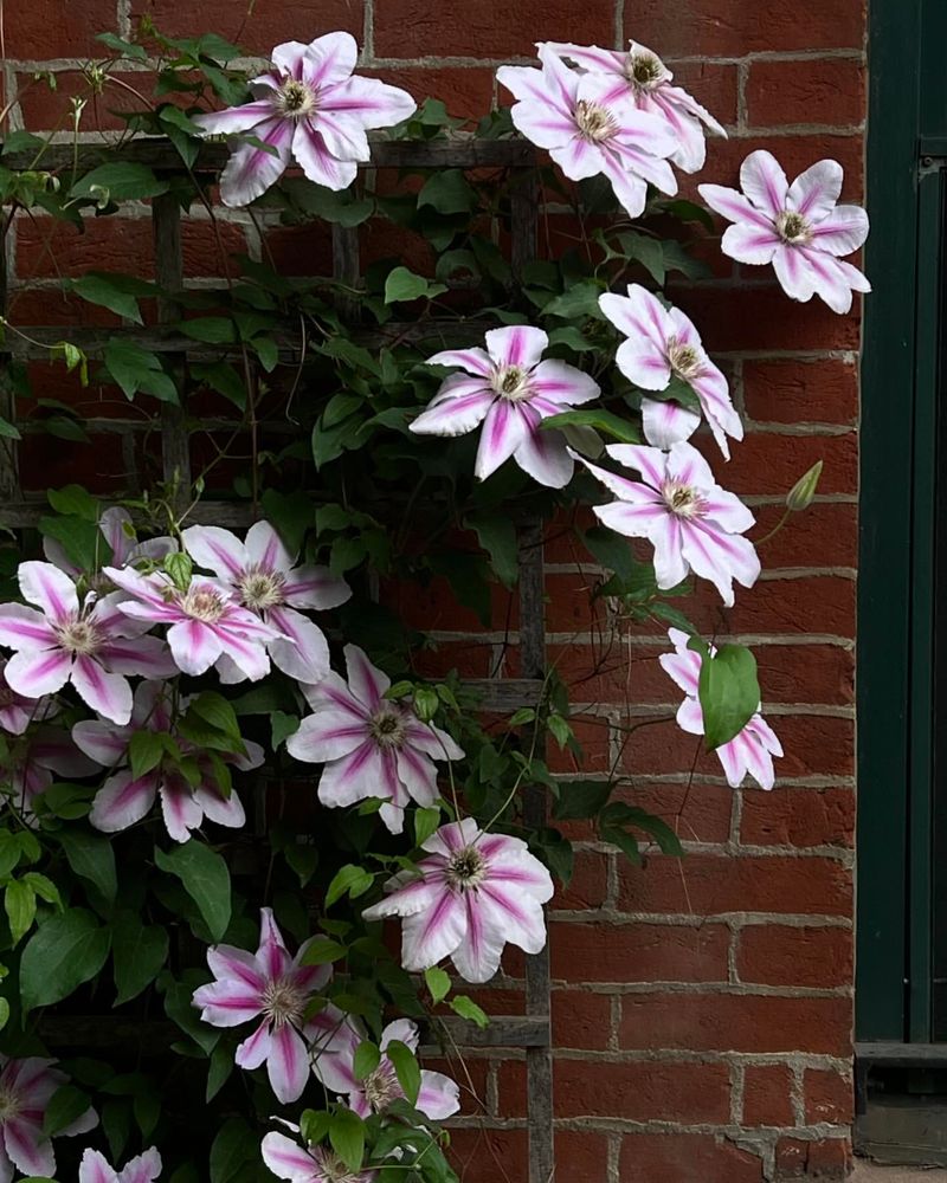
[INFO] the green leaf located at column 727, row 693/the spot at pixel column 822, row 685 closer to camera: the green leaf located at column 727, row 693
[INFO] the vertical trellis batten located at column 168, row 316 camera depth: 1.9 m
[INFO] the spot at pixel column 373, row 486 distance to camera: 1.9 m
[INFO] camera-to-spot at pixel column 624, row 324 distance: 1.8 m
